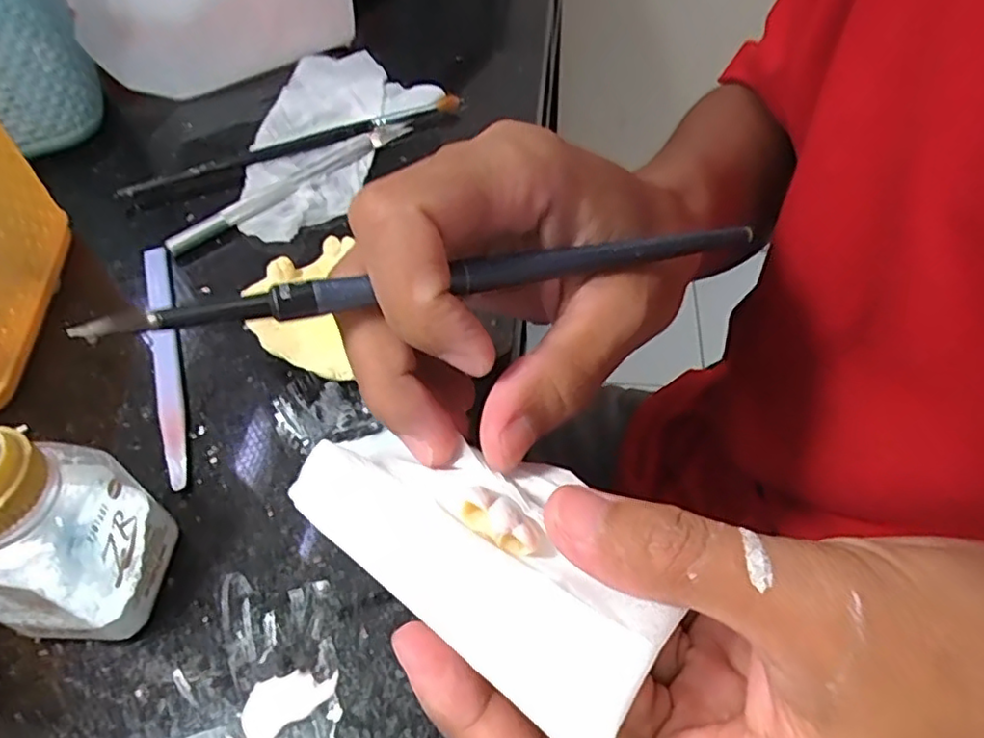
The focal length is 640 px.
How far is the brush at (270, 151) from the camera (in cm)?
33.8
